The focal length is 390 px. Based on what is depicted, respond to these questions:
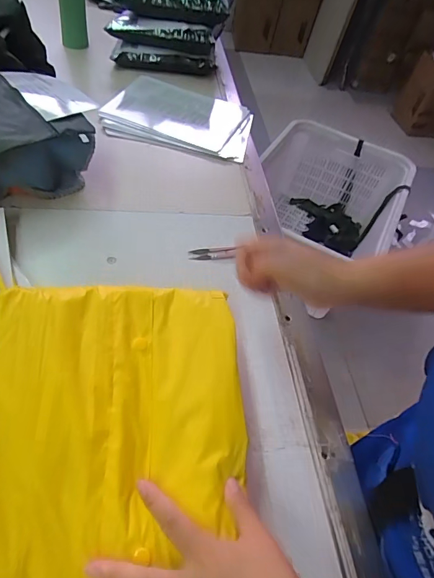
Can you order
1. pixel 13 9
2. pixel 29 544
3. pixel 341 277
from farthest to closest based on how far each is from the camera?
1. pixel 13 9
2. pixel 341 277
3. pixel 29 544

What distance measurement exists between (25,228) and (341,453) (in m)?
0.552

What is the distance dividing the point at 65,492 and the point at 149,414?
0.093m

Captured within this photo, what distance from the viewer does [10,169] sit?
1.847 feet

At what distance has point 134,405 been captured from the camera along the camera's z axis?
0.361m

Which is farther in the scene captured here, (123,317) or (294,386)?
(294,386)

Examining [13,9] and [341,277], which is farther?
[13,9]

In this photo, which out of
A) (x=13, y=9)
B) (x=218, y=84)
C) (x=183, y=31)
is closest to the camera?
(x=13, y=9)

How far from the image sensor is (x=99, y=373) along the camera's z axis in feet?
1.180

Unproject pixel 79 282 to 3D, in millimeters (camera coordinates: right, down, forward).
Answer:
(-208, -9, 566)

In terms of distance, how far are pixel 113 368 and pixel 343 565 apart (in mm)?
301

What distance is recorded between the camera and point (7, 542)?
29.2 cm

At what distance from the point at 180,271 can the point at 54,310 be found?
10.48 inches

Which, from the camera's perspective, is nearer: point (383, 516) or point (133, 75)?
point (383, 516)

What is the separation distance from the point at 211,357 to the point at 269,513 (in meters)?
0.174

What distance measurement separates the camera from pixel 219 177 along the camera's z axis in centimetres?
83.9

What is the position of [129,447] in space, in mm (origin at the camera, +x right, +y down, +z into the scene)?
(-79, 141, 342)

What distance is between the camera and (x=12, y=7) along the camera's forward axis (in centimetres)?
78.7

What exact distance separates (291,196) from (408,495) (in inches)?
84.65

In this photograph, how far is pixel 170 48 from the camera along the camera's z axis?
38.62 inches

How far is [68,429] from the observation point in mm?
326

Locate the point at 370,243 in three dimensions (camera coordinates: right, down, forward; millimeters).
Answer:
(724, -218, 1913)

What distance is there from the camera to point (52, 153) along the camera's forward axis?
57.7cm
